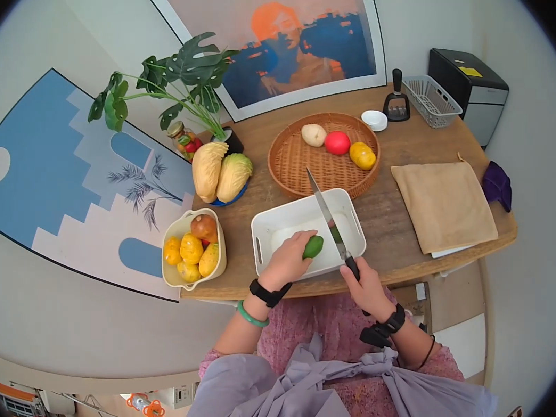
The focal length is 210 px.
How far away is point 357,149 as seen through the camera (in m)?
0.548

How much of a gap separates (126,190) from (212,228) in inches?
12.50

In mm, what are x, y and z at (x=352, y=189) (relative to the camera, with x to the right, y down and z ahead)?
(191, -49, 524)

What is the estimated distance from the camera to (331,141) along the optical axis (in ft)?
1.961

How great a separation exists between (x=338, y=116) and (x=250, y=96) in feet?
1.249

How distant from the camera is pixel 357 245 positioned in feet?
1.676

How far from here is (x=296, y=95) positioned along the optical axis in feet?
2.597

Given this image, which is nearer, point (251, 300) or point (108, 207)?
point (251, 300)

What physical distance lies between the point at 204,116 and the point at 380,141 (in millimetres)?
568

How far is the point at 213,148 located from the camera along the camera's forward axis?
1.982 feet

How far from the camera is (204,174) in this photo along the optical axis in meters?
0.601

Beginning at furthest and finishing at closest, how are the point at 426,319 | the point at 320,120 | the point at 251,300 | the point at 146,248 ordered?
1. the point at 426,319
2. the point at 320,120
3. the point at 146,248
4. the point at 251,300

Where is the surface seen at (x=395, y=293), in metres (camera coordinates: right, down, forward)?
(0.619, 0.441, 0.935)

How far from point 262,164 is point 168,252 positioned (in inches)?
17.02

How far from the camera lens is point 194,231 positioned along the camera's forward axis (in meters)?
0.524

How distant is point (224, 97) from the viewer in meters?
0.795

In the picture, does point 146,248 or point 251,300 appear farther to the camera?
point 146,248

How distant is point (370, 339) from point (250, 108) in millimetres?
922

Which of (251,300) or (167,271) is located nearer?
(251,300)

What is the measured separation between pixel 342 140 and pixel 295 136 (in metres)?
0.201

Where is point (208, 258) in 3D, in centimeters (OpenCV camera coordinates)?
(-18.4, 13.3, 54.0)

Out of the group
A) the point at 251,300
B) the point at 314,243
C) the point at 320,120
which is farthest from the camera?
the point at 320,120

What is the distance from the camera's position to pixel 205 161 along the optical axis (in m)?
0.594
